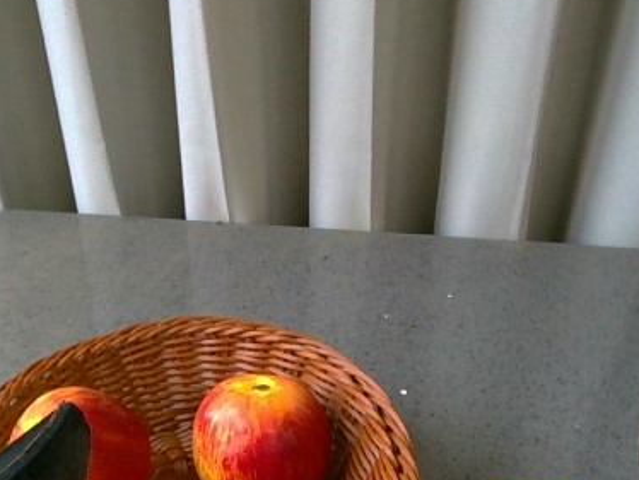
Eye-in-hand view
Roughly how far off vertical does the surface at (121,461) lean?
22°
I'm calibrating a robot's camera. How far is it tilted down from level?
27°
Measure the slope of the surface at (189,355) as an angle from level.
69°
